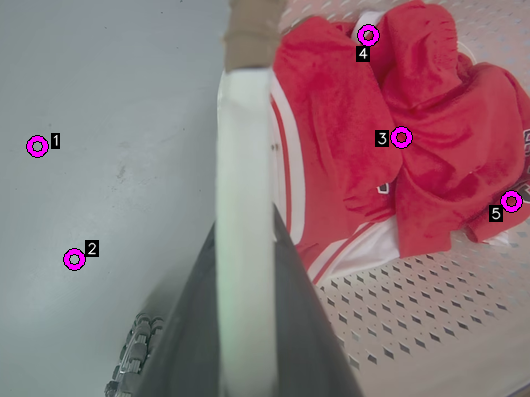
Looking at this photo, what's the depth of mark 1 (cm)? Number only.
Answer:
18.9
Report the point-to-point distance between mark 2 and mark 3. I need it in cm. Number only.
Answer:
27.0
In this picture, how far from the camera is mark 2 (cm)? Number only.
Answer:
21.1
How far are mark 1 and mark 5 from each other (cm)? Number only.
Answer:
36.9
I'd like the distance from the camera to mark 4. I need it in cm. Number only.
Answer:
18.0
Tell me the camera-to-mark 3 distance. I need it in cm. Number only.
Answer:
19.7
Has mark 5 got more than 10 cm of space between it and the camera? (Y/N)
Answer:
Y
